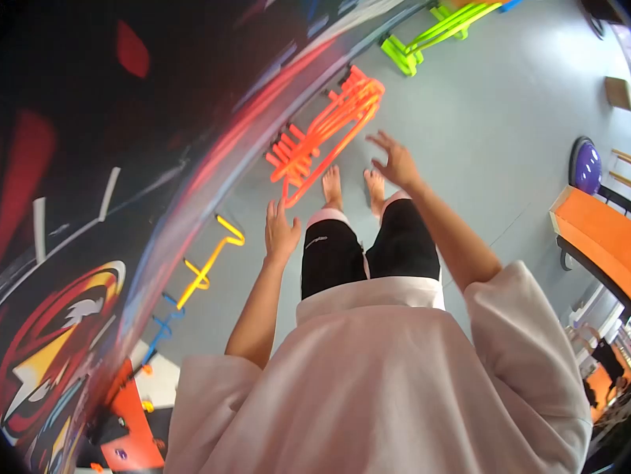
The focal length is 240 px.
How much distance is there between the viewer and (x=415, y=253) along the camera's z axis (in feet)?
1.78

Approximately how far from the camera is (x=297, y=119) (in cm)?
103.8

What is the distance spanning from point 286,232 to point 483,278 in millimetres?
405

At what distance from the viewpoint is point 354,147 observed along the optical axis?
3.792 ft

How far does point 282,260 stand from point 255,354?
0.669 feet

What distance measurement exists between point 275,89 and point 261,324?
1.641ft

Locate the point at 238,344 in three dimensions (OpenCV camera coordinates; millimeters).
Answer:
(-131, 183, 367)

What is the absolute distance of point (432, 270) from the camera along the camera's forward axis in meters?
0.51

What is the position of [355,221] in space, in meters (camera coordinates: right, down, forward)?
(0.200, -0.079, 1.201)

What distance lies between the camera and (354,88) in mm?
869

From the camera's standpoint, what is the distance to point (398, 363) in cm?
22.4

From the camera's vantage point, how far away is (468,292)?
0.28 m

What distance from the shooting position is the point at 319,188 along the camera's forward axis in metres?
1.22

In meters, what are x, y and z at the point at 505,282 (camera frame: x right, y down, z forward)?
(0.251, 0.060, 0.242)

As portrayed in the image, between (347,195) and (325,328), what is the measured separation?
3.017 feet

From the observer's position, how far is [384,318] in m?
0.33
